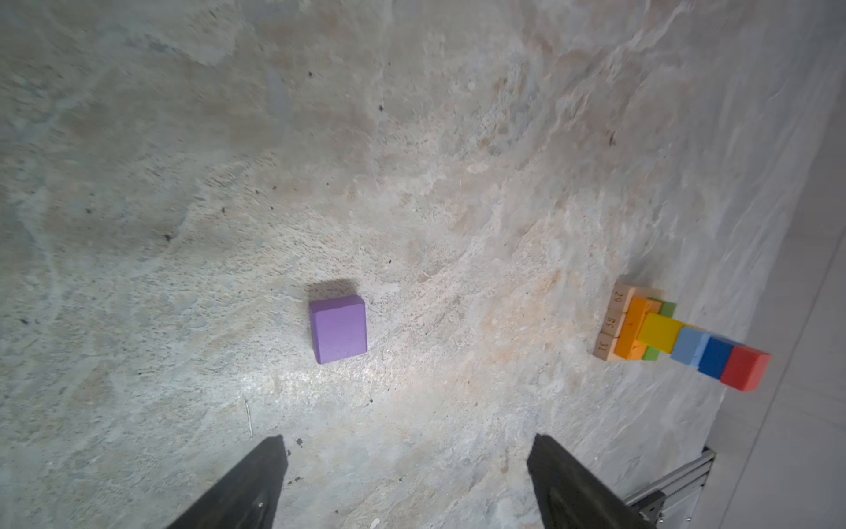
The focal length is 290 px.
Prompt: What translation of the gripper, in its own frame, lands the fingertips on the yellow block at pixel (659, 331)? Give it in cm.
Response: You'd move 23.7 cm to the right, 7.4 cm down and 16.1 cm forward.

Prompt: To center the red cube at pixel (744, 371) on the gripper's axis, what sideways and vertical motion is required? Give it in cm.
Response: The sideways and vertical offset from the gripper's axis to the red cube at pixel (744, 371) is 27.1 cm to the right and 7.7 cm down.

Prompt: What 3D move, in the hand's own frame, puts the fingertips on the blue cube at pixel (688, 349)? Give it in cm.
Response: Measured from the fingertips in gripper coordinates, the blue cube at pixel (688, 349) lies 24.6 cm to the right, 7.5 cm down and 13.9 cm forward.

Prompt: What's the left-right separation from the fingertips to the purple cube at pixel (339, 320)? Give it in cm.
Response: Close to 3.6 cm to the left.

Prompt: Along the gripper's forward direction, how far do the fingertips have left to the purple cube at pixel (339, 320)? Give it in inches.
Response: Approximately 3.0 in.

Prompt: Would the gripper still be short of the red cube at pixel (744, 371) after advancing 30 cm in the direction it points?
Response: No.

